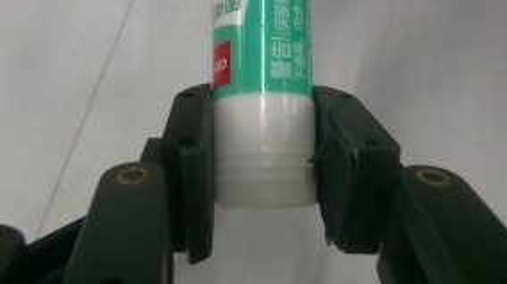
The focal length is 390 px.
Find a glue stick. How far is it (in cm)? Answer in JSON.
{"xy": [259, 8], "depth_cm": 8.1}
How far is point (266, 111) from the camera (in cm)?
7.9
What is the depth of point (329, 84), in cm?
14.3
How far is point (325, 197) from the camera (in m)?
0.08
